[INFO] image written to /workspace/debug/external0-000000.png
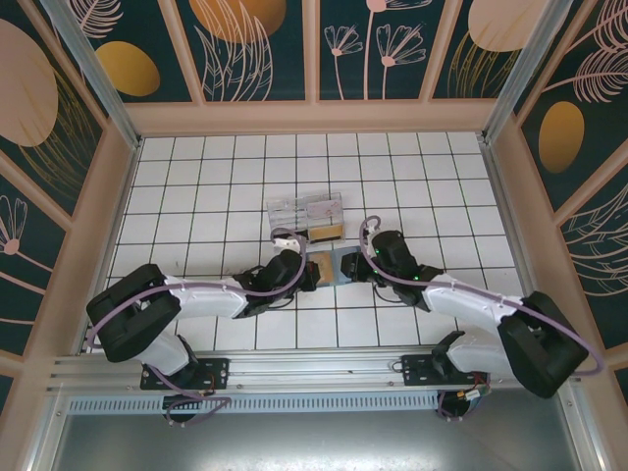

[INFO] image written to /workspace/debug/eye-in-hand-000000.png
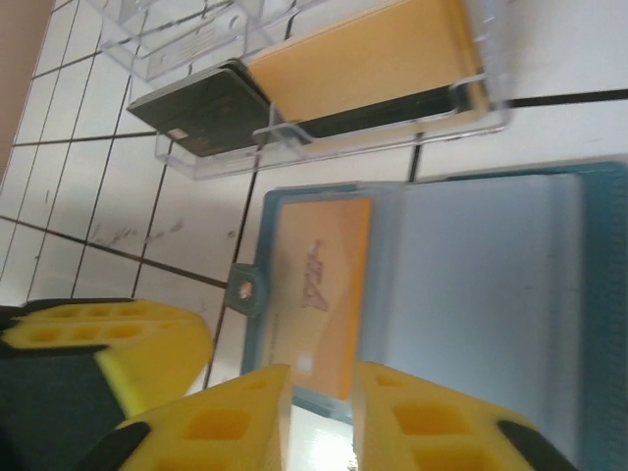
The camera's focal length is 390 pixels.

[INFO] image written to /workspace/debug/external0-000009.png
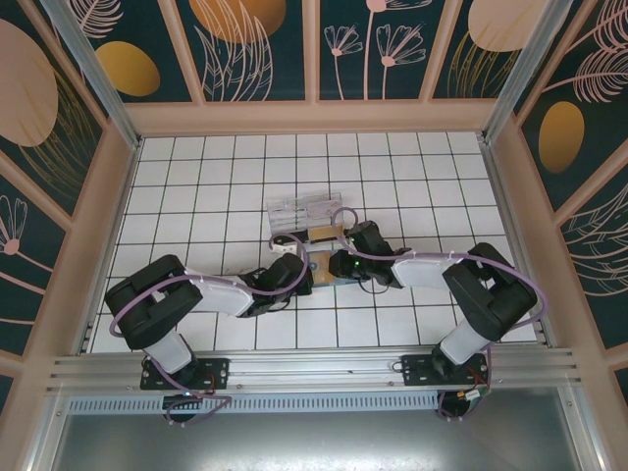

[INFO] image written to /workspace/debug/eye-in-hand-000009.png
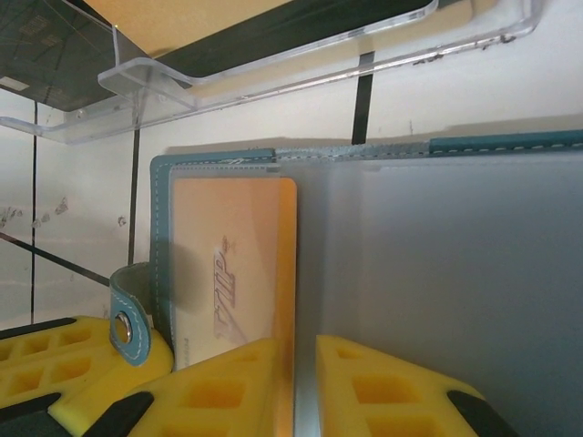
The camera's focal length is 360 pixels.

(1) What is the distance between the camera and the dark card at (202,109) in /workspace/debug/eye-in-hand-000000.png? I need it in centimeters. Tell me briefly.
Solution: The dark card at (202,109) in /workspace/debug/eye-in-hand-000000.png sits about 20.2 cm away.
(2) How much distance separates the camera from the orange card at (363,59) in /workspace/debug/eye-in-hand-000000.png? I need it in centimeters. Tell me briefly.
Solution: Depth: 14.5 cm.
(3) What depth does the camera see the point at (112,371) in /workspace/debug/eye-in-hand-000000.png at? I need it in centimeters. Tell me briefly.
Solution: It's roughly 11.6 cm from the lens.
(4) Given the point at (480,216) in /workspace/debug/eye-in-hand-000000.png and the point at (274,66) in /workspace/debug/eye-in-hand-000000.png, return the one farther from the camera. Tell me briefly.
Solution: It's the point at (274,66) in /workspace/debug/eye-in-hand-000000.png.
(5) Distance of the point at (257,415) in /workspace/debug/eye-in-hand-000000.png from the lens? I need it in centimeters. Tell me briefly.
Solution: 6.6 cm from the camera.
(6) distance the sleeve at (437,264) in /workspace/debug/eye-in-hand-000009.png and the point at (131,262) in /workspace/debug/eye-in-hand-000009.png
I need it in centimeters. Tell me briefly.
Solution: Just about 12.8 cm.
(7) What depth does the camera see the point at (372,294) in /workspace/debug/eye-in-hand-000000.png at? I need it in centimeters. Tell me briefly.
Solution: Looks like 15.7 cm.
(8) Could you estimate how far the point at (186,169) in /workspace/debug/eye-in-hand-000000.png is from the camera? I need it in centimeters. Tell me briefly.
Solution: Close to 27.3 cm.
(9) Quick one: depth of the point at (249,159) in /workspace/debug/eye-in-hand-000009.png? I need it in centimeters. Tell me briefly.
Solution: Looks like 10.5 cm.
